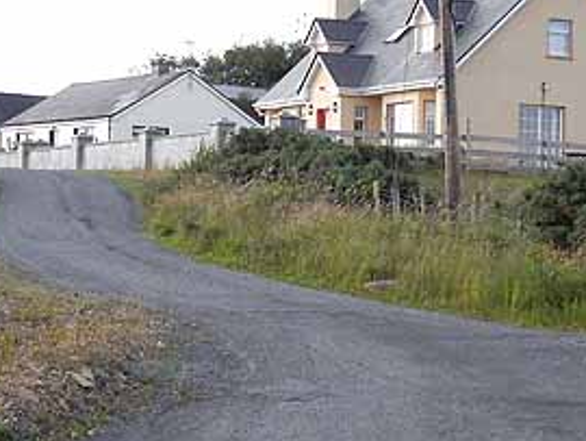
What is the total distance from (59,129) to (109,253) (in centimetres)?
4702

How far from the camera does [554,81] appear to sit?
5361cm

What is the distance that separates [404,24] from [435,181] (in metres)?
15.9

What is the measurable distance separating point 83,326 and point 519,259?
7900 millimetres

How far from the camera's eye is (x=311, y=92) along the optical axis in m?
59.1

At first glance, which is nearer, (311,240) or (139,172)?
(311,240)

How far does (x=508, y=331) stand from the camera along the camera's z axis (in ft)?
67.0

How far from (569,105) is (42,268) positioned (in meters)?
30.5

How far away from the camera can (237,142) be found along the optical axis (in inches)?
1635

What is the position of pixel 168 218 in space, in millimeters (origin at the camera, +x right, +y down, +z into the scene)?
(-2628, -46, 34648)

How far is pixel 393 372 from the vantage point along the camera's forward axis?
53.8 ft

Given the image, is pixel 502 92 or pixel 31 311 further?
pixel 502 92

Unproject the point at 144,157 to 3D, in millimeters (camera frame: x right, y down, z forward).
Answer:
(-4535, -1919, 50232)

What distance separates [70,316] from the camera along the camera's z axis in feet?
63.3

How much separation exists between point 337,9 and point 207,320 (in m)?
41.7

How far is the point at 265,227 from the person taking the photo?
3024 centimetres

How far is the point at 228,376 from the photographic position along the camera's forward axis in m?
15.9

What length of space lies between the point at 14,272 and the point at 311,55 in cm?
3354

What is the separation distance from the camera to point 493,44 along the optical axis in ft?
171

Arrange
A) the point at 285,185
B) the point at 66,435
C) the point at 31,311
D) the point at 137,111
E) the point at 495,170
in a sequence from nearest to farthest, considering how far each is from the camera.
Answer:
the point at 66,435, the point at 31,311, the point at 285,185, the point at 495,170, the point at 137,111

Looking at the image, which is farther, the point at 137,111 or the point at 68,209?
the point at 137,111

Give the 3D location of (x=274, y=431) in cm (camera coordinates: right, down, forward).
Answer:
(-15, 168, 1314)

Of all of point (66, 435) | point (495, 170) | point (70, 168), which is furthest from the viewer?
point (70, 168)
